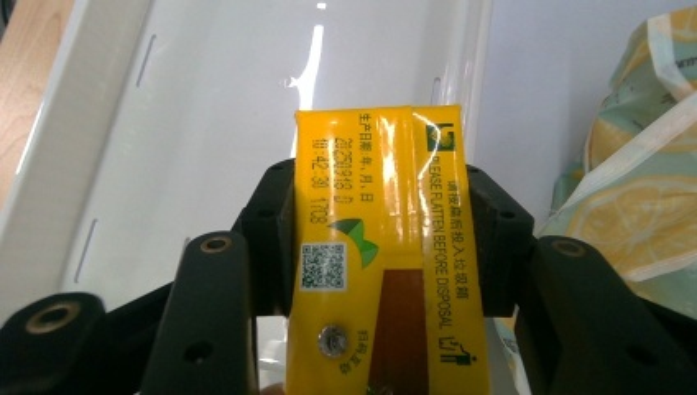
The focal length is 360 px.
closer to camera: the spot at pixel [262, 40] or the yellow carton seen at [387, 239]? yellow carton seen at [387, 239]
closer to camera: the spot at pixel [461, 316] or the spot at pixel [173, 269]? spot at pixel [461, 316]
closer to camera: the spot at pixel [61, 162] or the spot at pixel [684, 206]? spot at pixel [684, 206]
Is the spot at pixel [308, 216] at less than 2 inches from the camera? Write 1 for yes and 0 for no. 0
